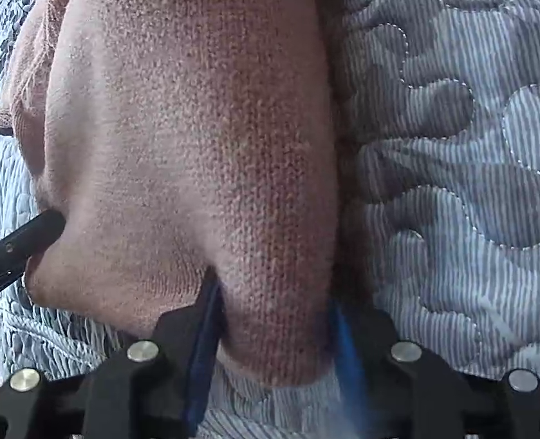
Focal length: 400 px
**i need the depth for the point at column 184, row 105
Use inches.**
Depth: 4.0 in.

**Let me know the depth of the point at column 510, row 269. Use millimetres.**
I'd estimate 89 mm.

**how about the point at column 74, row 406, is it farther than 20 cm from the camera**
No.

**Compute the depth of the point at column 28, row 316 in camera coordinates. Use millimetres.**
Looks like 299 mm.

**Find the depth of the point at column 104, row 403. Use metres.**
Roughly 0.064 m from the viewpoint.

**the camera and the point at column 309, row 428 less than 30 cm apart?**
Yes.

